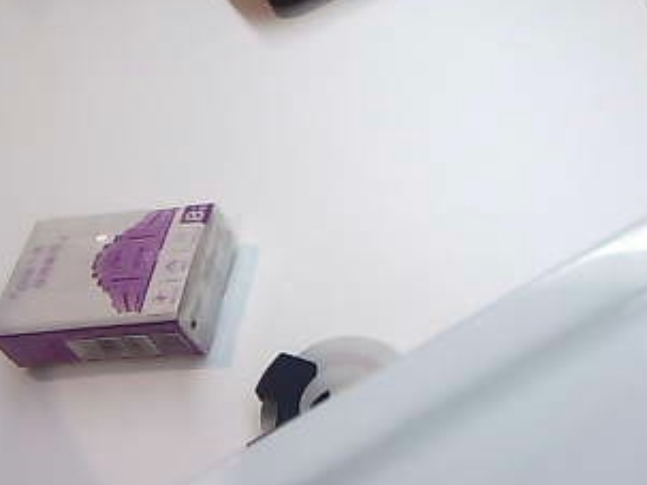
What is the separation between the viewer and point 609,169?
0.360 metres

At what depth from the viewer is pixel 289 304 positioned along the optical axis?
1.199 feet

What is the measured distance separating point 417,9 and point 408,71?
0.047 m

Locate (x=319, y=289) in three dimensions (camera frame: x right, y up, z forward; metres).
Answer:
(-0.001, -0.017, 0.366)

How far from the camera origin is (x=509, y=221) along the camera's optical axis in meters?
0.358

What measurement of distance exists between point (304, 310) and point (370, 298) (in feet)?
0.083

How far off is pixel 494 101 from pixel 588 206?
0.245 ft

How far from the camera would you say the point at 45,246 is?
38.2 centimetres

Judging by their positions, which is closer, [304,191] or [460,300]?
[460,300]

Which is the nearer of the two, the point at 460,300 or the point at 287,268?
the point at 460,300

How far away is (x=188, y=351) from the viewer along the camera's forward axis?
1.175ft

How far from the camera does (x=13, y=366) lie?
1.268 feet

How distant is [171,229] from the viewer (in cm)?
36.7

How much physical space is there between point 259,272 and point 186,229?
0.034m

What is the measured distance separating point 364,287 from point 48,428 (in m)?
0.122

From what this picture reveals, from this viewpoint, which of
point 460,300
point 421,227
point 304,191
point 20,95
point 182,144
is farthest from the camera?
point 20,95

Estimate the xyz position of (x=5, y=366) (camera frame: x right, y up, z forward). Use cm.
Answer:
(-12.0, -4.6, 38.8)

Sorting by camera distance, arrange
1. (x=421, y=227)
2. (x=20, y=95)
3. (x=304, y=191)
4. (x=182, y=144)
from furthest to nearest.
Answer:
(x=20, y=95)
(x=182, y=144)
(x=304, y=191)
(x=421, y=227)

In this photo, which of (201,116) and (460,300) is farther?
(201,116)

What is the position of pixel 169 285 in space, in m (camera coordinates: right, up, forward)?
(-0.054, -0.015, 0.350)

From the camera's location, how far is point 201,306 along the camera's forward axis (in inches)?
14.12

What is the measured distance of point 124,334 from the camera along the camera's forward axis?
0.352 metres

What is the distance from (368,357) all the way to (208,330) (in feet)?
0.228
